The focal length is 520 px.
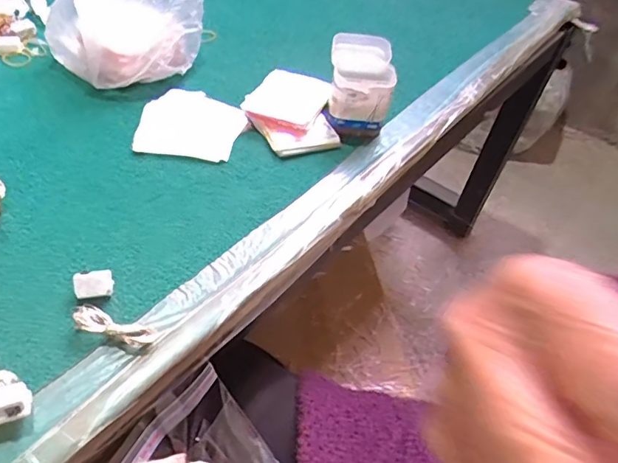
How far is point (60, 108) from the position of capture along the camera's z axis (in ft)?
1.864

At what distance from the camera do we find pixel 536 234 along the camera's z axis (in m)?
1.516

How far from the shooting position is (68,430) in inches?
12.94

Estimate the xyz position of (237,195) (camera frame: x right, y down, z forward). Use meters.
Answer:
(-0.070, -0.036, 0.506)

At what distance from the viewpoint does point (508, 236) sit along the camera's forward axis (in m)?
1.462

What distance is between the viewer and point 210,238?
0.461 meters

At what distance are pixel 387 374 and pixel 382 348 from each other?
51mm

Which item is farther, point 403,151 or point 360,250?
point 360,250

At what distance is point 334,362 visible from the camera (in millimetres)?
840

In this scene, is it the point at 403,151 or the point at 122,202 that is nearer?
the point at 122,202

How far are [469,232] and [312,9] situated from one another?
0.750 m

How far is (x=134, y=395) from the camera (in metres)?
0.356

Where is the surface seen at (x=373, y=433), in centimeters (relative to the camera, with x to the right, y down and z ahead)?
(5.3, 16.7, 43.3)

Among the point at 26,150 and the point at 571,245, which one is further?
the point at 571,245

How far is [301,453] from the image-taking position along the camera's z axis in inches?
16.16

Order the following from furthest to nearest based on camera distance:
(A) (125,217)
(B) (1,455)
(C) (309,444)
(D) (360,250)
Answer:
1. (D) (360,250)
2. (A) (125,217)
3. (C) (309,444)
4. (B) (1,455)

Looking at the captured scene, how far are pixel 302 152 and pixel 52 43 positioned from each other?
0.330 m

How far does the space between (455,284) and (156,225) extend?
0.989m

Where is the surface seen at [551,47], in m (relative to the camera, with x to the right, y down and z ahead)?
(0.442, -0.336, 0.978)

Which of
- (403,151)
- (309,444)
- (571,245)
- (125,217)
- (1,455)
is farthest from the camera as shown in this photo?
(571,245)

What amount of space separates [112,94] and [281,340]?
17.87 inches

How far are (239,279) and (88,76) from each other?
12.76 inches

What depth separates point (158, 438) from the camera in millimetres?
226
